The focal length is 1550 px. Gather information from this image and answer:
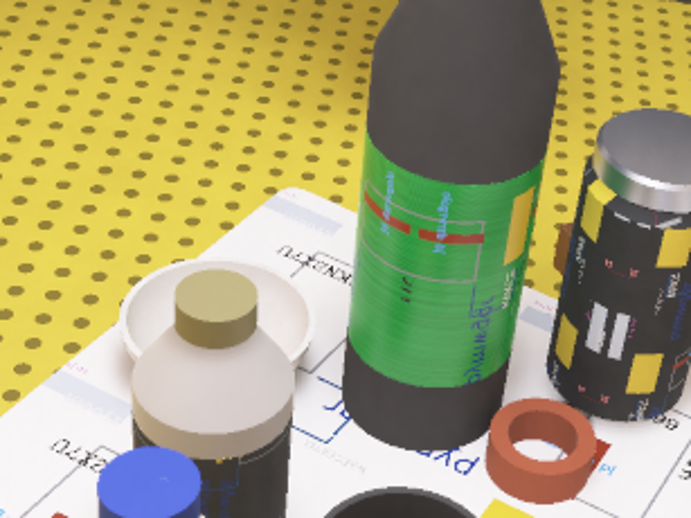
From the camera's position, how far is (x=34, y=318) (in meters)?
0.77

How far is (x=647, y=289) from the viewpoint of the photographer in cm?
67.3

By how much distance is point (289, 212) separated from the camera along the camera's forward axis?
84.3cm

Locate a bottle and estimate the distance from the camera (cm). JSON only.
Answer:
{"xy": [223, 411], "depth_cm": 58.0}

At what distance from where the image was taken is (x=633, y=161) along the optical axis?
654mm

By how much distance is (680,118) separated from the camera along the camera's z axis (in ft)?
2.25

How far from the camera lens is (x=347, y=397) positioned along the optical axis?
72.1 centimetres
